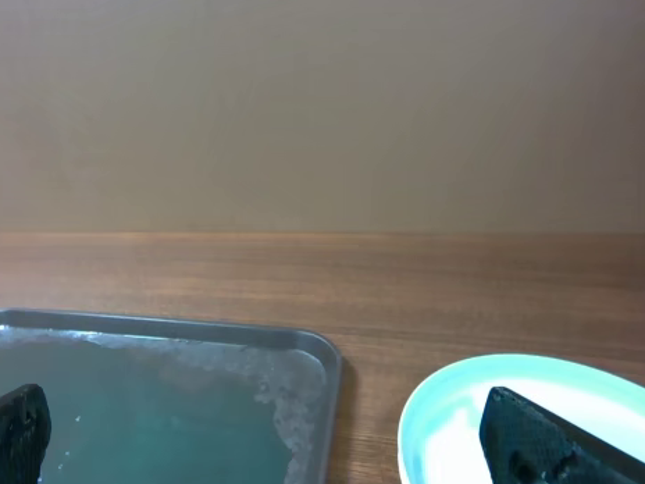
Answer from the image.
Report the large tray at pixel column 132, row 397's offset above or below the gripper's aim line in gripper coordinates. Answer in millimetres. down: 197
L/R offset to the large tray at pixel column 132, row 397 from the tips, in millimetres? left: 110
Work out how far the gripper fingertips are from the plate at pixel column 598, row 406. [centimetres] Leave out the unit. 31.4
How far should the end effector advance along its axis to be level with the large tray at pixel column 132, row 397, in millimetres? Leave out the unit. 209
